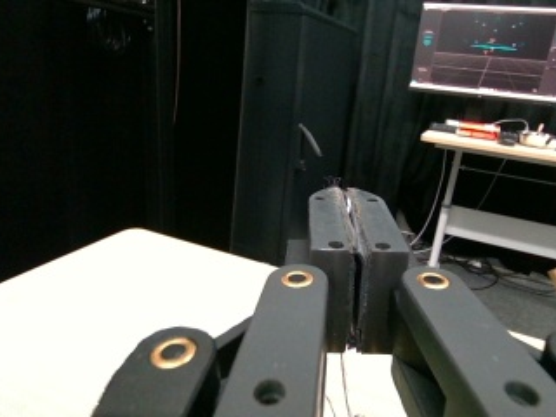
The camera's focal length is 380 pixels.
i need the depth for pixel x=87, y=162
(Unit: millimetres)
1275 millimetres from the camera.

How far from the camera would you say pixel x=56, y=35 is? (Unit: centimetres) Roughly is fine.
Looks like 109 centimetres.

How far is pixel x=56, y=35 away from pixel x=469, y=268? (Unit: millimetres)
Around 1985 millimetres.

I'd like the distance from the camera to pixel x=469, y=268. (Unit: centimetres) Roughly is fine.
Looks like 191 centimetres.

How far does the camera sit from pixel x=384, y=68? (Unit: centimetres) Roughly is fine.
That's 186 centimetres.

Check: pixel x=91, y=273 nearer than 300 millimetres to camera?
No

